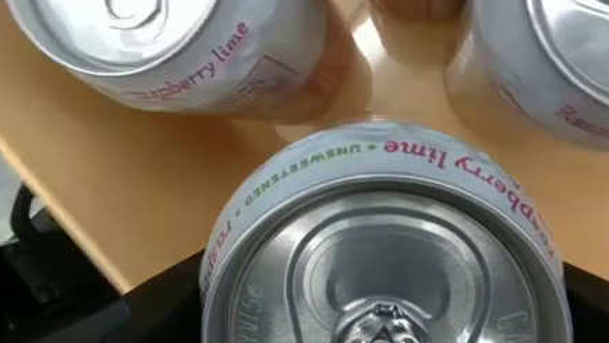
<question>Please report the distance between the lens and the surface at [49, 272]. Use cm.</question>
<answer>Around 19.8 centimetres.</answer>
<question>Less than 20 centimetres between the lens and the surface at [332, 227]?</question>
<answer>Yep.</answer>
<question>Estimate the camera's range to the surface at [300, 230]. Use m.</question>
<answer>0.072 metres or so.</answer>
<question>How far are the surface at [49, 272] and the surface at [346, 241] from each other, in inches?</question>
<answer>They're about 6.9 inches apart.</answer>
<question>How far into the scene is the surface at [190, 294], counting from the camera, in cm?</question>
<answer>The depth is 7.6 centimetres.</answer>
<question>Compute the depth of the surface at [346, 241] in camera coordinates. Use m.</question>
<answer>0.071 metres, roughly.</answer>
